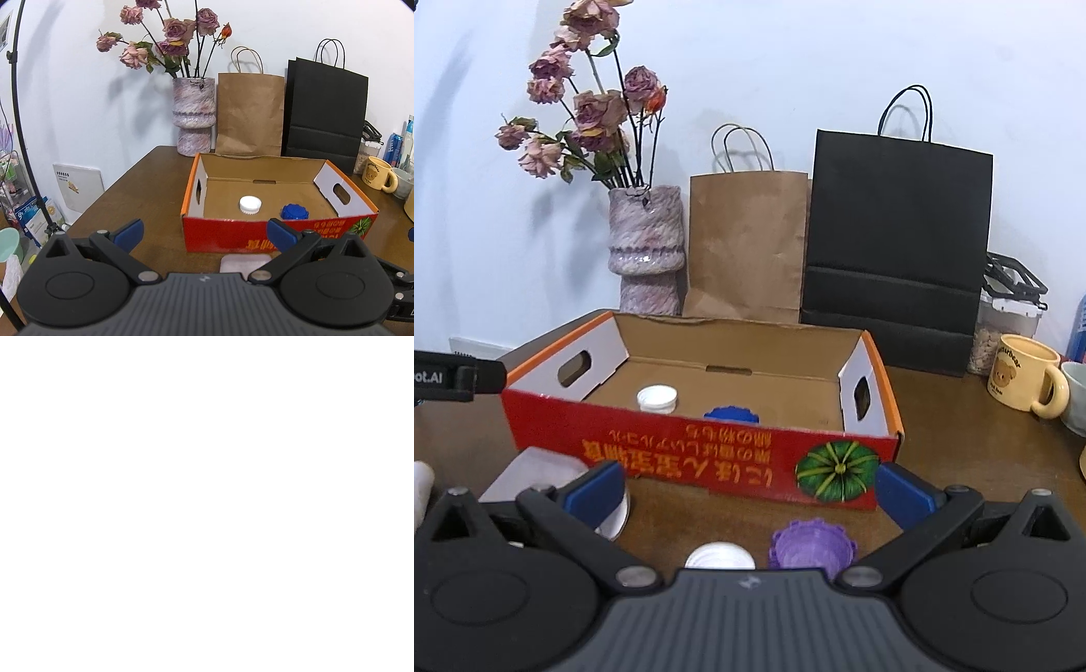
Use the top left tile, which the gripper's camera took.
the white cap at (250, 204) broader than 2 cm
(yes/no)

Yes.

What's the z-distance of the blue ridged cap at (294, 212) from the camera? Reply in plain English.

The blue ridged cap at (294, 212) sits about 32.5 cm away.

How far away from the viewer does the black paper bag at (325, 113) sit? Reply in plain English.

Close to 46.2 cm.

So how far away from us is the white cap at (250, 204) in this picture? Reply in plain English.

Roughly 35.4 cm.

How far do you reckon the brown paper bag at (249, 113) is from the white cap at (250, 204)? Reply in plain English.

Estimated: 31.4 cm.

